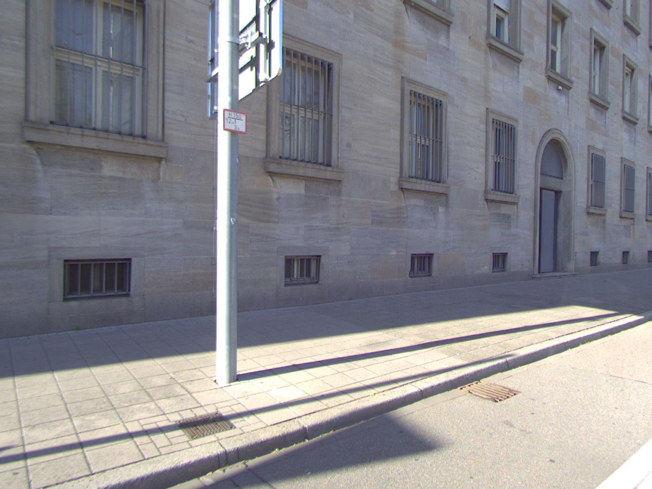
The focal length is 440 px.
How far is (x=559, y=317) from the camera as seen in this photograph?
753 cm

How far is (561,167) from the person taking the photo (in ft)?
48.4

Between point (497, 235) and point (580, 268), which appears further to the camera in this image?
point (580, 268)

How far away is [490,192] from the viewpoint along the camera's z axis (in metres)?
11.7

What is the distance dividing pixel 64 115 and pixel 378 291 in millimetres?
6195

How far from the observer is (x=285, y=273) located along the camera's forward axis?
8.26 meters

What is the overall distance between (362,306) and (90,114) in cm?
520

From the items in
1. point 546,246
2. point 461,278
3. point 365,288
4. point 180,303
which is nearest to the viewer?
point 180,303

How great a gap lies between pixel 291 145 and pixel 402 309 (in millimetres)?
3475

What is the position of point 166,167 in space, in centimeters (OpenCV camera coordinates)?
(-237, -110, 674)

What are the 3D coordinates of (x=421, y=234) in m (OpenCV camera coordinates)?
(2.26, -0.22, 10.16)

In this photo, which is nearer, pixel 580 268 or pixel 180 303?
pixel 180 303

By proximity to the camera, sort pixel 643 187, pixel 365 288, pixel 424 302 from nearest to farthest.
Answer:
pixel 424 302
pixel 365 288
pixel 643 187

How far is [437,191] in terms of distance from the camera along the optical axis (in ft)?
34.1

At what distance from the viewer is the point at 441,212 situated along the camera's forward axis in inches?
416

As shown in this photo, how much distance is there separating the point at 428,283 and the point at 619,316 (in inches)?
153

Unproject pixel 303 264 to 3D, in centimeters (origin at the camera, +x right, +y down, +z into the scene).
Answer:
(-41, 37, 846)

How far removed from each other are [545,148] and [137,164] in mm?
12287

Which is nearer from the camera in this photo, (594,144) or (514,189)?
(514,189)

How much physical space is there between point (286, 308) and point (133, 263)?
252 centimetres

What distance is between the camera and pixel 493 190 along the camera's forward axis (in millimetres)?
11691

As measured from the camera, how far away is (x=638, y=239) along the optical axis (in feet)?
61.5

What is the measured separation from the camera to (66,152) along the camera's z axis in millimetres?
5963
